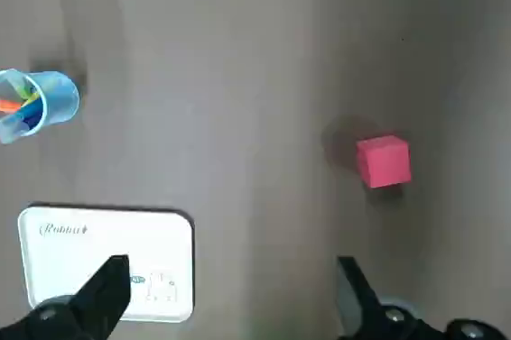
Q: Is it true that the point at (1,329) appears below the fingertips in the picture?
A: yes
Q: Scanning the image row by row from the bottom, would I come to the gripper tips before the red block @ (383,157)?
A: yes
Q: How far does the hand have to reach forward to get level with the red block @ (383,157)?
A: 14.3 inches
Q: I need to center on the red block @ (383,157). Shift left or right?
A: right
